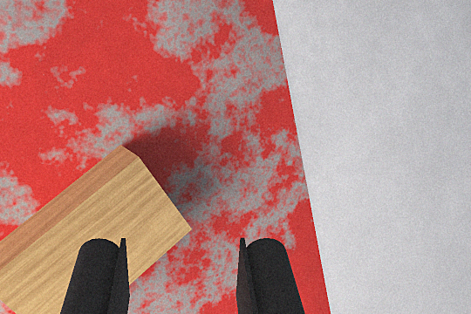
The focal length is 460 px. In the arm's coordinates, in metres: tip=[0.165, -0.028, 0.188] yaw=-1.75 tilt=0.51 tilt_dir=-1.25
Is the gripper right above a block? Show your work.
Block: at (76, 219)
Spot straight below the gripper: (78, 163)
Gap right in the image ≈ -0.010 m
Gap up in the image ≈ -0.020 m
Image right, in the arm's axes = (cos(yaw), sin(yaw)) = (cos(-1.75), sin(-1.75)) = (-0.178, -0.984)
Image up, in the arm's axes = (-sin(yaw), cos(yaw)) = (0.984, -0.178)
Move = gap right × image right + gap up × image up = -0.010 × (-0.178, -0.984) + (-0.020) × (0.984, -0.178) = (-0.018, 0.013) m
Goal = tip + move = (0.165, -0.028) + (-0.018, 0.013) = (0.147, -0.015) m
Distance to move = √((-0.018)² + 0.013²) = 0.022 m
Lined up (within 0.02 m)? 0.022 ≥ 0.02, so no
